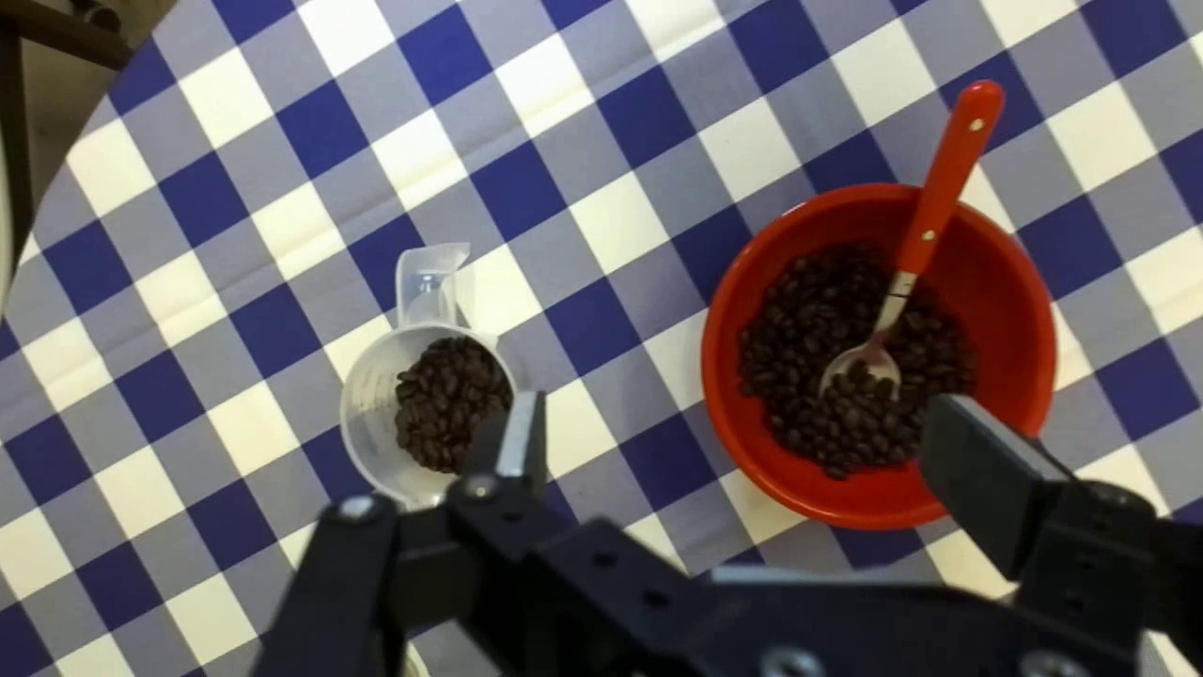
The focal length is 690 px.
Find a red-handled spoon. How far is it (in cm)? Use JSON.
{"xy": [950, 168], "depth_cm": 29.6}
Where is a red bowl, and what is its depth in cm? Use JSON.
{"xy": [1010, 329], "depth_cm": 33.2}
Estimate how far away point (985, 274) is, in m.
0.331
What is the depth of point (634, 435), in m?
0.387
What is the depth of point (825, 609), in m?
0.091
